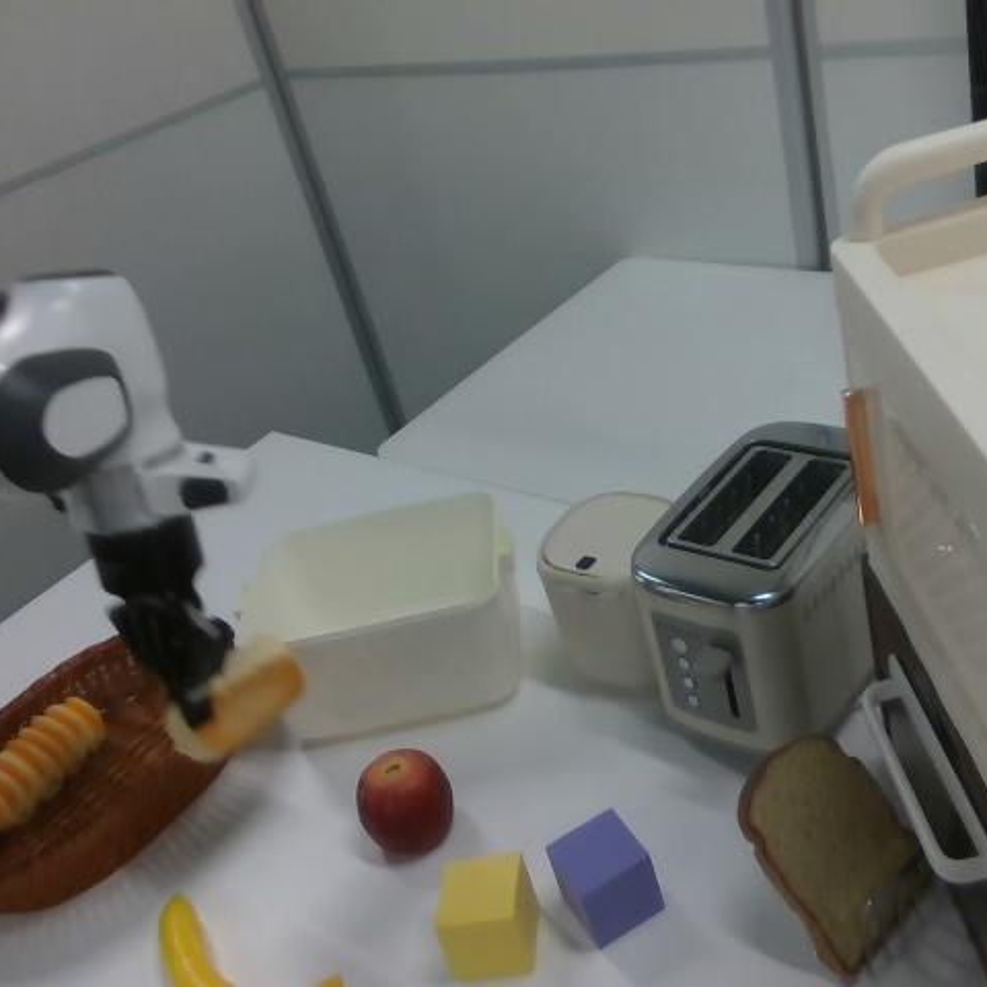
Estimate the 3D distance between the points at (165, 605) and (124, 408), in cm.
16.8
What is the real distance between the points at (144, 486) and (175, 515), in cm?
5.9
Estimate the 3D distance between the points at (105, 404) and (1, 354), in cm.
6.9
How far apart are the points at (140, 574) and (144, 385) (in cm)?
13.9
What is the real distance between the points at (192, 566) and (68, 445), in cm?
16.7
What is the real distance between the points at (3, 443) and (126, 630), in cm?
25.7
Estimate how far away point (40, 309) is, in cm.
81.2
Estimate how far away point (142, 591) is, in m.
0.906
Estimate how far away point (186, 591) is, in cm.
92.2
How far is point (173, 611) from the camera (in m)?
0.920
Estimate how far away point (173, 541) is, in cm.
91.0
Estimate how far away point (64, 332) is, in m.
0.811
